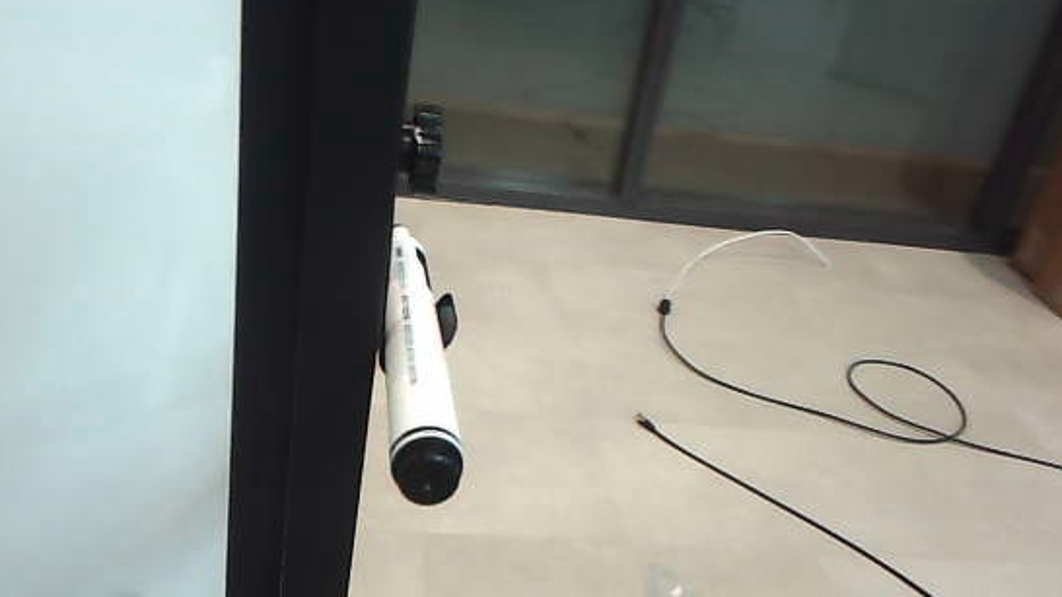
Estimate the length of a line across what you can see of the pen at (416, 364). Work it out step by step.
Real size ≈ 1.6 cm
Opposite edges: (382, 367), (446, 363)
Size in pixels = sqrt((446 - 382)^2 + (367 - 363)^2) = 64 px
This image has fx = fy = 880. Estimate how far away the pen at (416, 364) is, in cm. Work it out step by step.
Depth = focal length * real size / size in pixels = 880 * 1.6 / 64 = 22.0 cm
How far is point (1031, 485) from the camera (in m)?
1.61
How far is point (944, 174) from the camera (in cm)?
238.1
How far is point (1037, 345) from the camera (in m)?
2.12
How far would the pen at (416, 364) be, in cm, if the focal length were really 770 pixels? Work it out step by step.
Depth = focal length * real size / size in pixels = 770 * 1.6 / 64 = 19.2 cm
